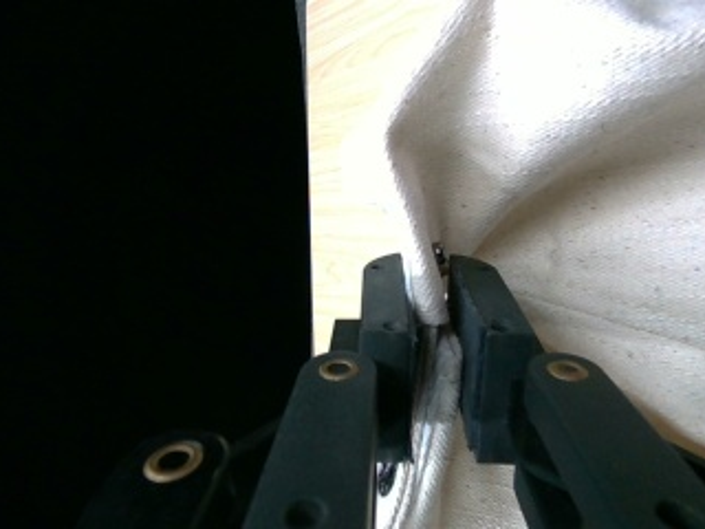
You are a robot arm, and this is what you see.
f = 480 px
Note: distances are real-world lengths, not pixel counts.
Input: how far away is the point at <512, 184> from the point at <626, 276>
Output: About 5.0 cm
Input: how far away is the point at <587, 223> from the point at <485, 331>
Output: About 8.3 cm
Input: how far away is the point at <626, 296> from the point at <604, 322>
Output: About 1.3 cm
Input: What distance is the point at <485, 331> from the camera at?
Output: About 7.6 cm
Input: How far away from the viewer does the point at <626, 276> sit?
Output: About 13.8 cm
